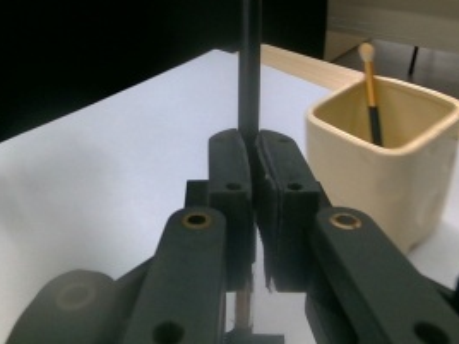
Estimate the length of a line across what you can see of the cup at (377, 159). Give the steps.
Actual size ~ 10.1 cm
Endpoints: (307, 142), (451, 178)
Size in the image = sqrt((451 - 307)**2 + (178 - 142)**2) = 148 px
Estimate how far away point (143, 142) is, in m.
0.478
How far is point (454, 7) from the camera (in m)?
1.293
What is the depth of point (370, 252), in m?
0.061
